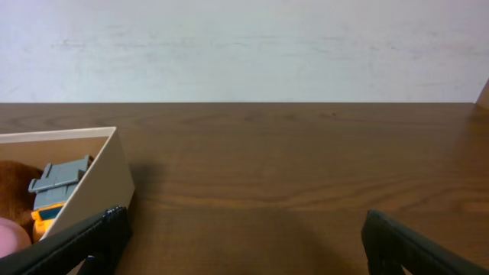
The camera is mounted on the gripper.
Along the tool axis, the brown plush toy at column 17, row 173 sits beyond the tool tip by 16cm.
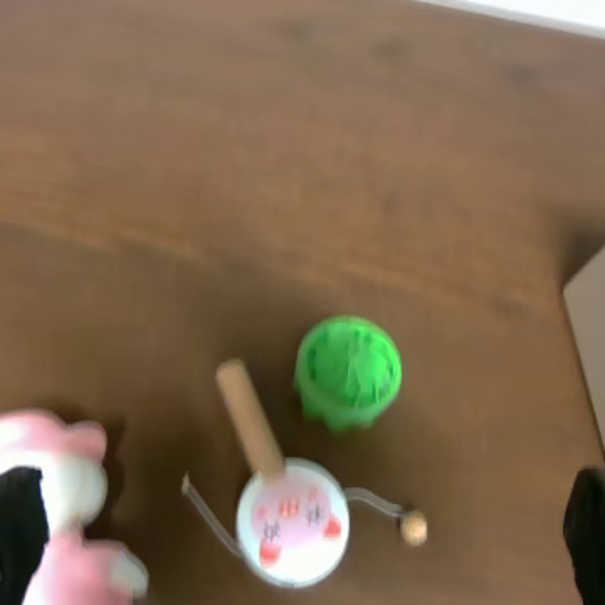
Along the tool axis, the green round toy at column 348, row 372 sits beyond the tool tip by 15cm.
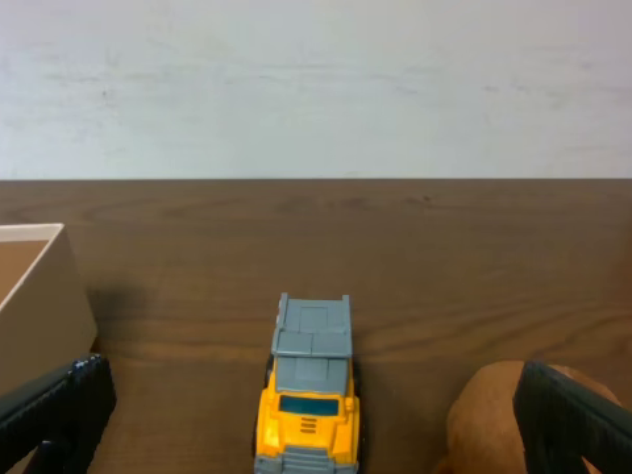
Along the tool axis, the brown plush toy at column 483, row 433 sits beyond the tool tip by 8cm.
